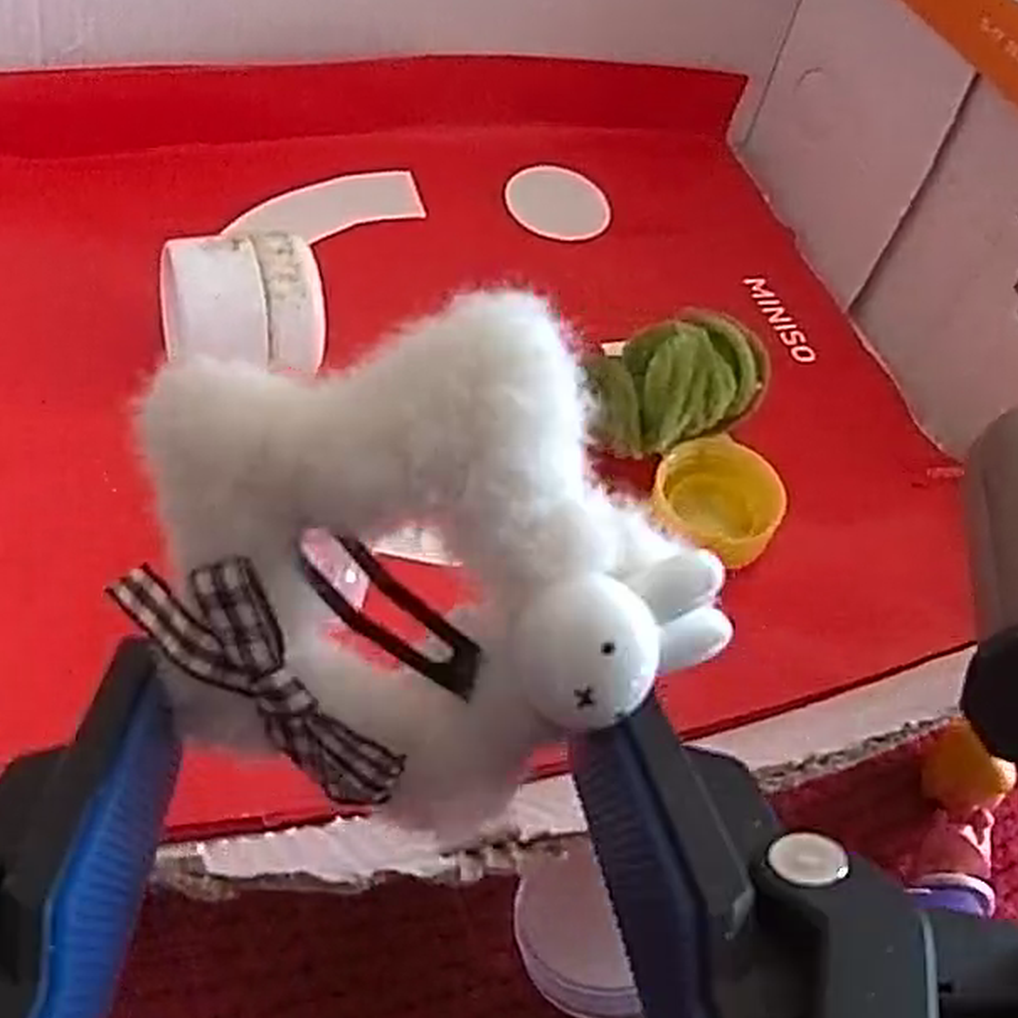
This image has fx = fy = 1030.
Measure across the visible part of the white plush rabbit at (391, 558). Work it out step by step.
True size ≈ 4.9 cm
Endpoints: (267, 371), (529, 767)
Apparent size = sqrt((529 - 267)^2 + (767 - 371)^2) = 475 px
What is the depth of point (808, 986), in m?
0.064
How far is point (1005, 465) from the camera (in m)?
0.123
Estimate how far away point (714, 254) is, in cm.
30.1
